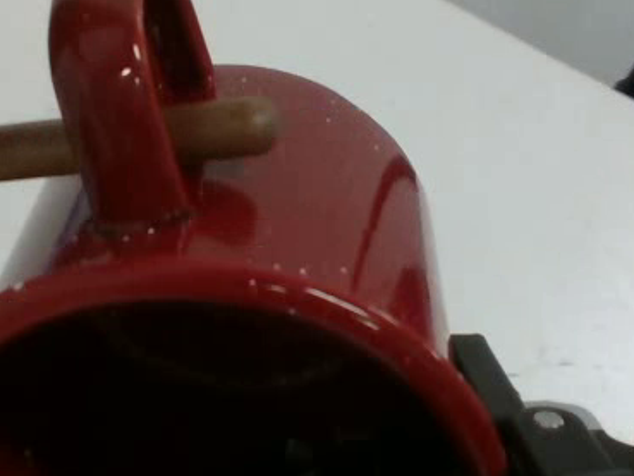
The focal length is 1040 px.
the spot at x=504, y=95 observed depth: 0.548 m
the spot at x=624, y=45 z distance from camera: 0.956 m
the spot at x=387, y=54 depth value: 0.535 m
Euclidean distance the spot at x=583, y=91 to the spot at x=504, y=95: 0.059 m
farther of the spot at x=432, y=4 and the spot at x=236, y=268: the spot at x=432, y=4
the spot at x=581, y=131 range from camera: 0.550 m
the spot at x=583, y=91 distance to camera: 0.582 m
